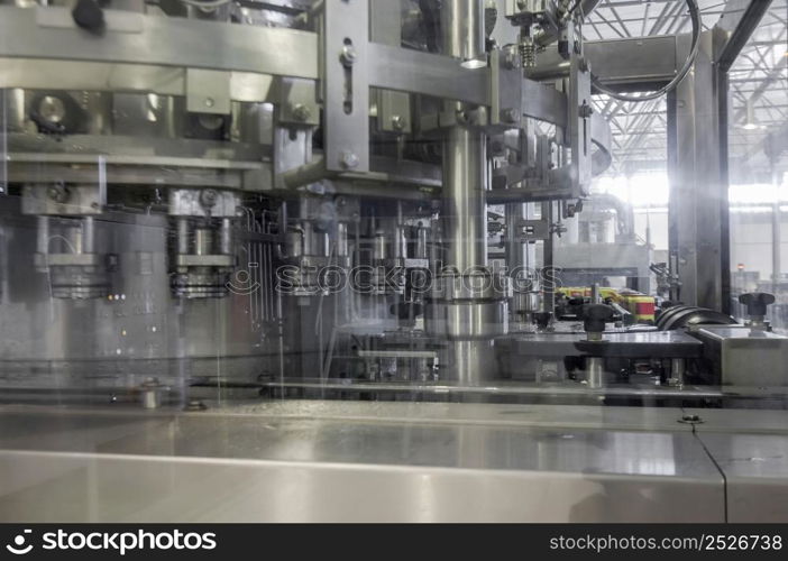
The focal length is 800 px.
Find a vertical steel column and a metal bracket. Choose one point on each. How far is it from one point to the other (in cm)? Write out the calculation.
Vertical steel column: at (699, 182), depth ≈ 233.1 cm
Metal bracket: at (579, 126), depth ≈ 172.3 cm
Gap in the image plane ≈ 49.5 cm
Depth gap = 233.1 − 172.3 = 60.8 cm
Distance = √(gap in the image plane² + depth gap²) = √(49.5² + 60.8²) = 78.4 cm
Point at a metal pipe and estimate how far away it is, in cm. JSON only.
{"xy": [465, 199], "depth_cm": 160.9}
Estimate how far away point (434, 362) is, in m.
1.643
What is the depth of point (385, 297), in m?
1.870
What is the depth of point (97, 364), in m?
1.570
